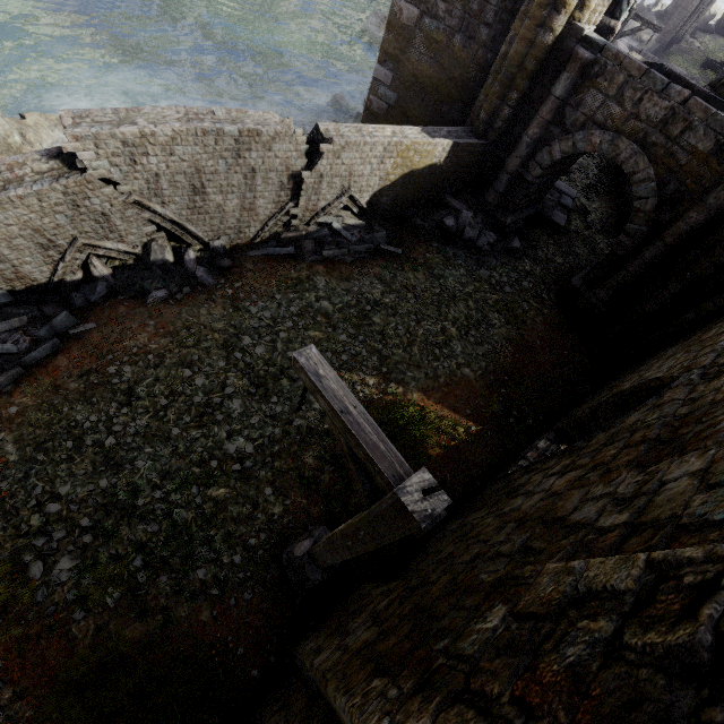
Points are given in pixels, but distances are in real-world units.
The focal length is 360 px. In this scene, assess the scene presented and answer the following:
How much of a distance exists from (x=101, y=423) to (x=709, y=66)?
49058mm

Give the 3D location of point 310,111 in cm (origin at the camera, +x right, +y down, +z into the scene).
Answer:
(-253, -1233, 1781)

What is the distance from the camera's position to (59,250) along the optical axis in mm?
7449

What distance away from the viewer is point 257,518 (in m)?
6.35

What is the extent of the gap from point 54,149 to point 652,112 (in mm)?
12412

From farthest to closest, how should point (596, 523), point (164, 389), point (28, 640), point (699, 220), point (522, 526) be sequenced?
point (699, 220), point (164, 389), point (28, 640), point (522, 526), point (596, 523)

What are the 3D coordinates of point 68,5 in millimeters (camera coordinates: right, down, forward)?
(-15319, -18625, 18891)

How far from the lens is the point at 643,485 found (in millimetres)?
3158

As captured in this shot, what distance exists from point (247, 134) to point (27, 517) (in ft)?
25.9

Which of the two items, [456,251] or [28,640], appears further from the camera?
[456,251]

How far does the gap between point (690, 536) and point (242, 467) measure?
6.23 m

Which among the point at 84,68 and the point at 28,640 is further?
the point at 84,68

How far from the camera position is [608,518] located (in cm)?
304

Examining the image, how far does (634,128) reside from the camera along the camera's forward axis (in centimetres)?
848

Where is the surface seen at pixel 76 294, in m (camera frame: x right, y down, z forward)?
(-6.13, -1.45, 7.77)

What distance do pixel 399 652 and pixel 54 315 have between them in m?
8.87

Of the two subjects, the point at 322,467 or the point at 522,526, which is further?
the point at 322,467

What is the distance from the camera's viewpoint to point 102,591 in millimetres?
5301

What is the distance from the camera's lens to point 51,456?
611cm

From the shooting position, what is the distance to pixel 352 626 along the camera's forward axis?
399cm

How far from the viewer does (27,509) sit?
564 centimetres

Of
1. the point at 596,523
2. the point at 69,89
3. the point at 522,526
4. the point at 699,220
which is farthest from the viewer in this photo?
the point at 69,89

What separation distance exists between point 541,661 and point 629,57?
1163cm
